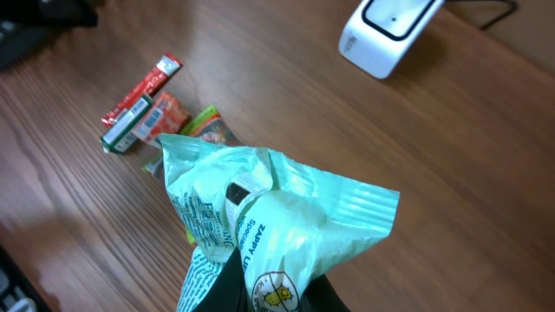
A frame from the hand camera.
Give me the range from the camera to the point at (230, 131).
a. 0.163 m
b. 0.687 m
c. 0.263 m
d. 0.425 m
d
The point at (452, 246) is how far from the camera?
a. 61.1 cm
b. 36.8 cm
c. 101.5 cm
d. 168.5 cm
b
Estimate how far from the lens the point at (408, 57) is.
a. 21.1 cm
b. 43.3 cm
b
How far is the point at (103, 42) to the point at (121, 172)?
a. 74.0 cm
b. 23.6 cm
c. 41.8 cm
b
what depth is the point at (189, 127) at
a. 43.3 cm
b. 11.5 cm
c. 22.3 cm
a
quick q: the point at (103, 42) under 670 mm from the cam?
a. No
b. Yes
b
